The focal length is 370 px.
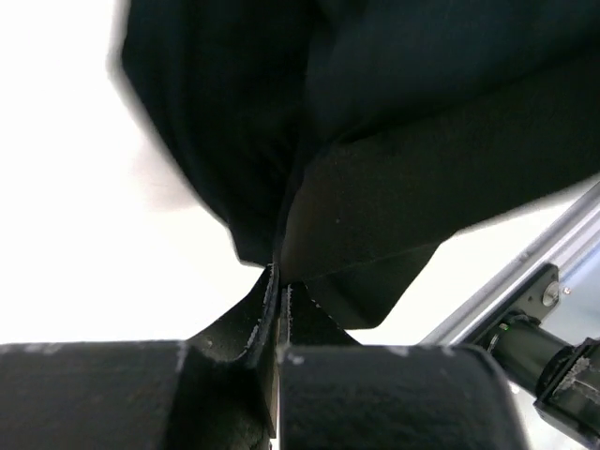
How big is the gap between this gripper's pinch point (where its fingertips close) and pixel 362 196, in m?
0.05

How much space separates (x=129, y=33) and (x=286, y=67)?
72mm

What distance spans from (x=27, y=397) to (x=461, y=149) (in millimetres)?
163

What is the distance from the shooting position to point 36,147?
163 millimetres

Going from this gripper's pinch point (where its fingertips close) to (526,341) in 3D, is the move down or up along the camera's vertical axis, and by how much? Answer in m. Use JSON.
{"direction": "down", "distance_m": 0.095}

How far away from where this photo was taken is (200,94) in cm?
17.8

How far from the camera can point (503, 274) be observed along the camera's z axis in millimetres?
373

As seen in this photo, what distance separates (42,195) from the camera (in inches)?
6.68

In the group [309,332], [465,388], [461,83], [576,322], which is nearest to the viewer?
[465,388]

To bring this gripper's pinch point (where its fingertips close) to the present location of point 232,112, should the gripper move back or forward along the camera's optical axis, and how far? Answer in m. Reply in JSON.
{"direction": "forward", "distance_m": 0.037}

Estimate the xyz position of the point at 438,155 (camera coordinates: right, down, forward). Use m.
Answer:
(0.060, -0.032, 0.157)

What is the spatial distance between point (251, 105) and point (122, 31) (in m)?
0.07

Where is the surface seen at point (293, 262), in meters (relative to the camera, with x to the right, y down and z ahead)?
(-0.002, 0.013, 0.150)

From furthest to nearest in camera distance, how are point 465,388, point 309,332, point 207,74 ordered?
point 207,74, point 309,332, point 465,388

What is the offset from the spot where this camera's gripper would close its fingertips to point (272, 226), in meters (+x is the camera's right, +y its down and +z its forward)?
(-0.010, -0.019, 0.067)

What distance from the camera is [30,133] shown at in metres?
0.16

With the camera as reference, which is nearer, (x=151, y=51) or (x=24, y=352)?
(x=24, y=352)

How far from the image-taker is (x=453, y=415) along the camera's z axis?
2.9 cm

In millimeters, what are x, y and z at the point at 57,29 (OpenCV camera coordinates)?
(-101, -84, 153)

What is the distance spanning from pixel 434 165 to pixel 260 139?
88 millimetres

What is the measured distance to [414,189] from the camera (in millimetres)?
158

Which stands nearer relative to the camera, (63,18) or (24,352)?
(24,352)

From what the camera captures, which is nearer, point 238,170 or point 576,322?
point 238,170

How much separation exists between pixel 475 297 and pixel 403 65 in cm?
28.3

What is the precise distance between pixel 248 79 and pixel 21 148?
0.11m

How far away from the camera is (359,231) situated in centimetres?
15.5

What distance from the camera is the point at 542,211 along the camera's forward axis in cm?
36.6
